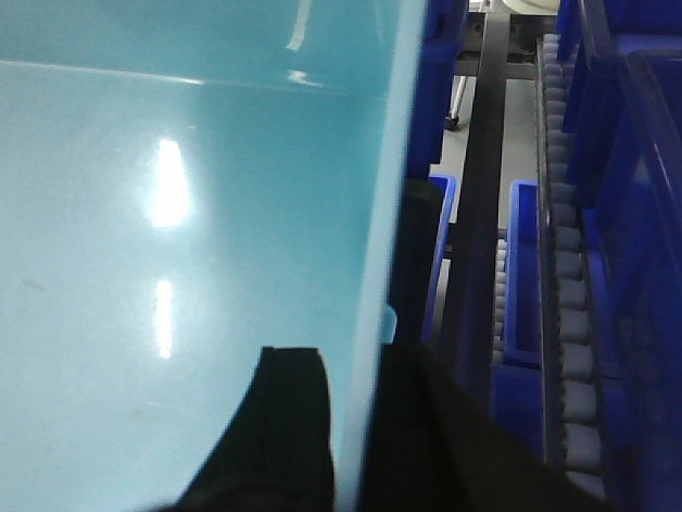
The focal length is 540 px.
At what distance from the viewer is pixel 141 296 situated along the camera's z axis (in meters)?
0.213

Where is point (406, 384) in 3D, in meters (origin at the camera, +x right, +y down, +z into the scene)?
(0.012, 0.023, 0.098)

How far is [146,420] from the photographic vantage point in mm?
198

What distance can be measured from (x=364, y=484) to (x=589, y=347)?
431mm

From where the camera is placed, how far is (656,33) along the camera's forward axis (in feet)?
2.108

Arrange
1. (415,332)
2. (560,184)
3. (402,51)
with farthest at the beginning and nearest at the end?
(560,184) → (415,332) → (402,51)

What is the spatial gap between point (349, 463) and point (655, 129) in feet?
1.216

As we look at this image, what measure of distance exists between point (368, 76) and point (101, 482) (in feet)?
0.632

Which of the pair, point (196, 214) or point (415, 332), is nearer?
point (196, 214)

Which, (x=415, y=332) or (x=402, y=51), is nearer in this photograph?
(x=402, y=51)

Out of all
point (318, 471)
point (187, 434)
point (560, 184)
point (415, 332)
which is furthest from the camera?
point (560, 184)

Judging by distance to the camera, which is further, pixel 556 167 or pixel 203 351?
pixel 556 167

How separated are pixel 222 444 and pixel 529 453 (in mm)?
44

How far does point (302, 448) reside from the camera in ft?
0.259

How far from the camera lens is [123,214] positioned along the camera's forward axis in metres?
0.217

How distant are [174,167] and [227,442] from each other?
0.164 metres

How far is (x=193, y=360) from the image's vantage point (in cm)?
20.3

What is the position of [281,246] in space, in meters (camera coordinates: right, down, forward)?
(-0.025, -0.004, 0.226)

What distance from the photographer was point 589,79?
1.582 feet

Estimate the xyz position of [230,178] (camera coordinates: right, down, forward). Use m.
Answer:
(-0.047, -0.033, 0.226)

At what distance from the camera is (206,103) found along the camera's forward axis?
0.750 feet

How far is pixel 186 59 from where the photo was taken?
227 millimetres

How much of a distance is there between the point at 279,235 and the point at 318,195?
2.5 centimetres
